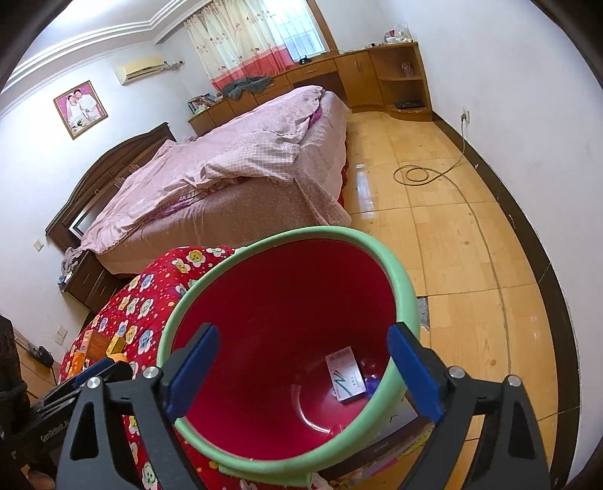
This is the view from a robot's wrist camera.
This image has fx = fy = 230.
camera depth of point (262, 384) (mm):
312
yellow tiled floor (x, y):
(471, 264)
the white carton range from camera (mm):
338
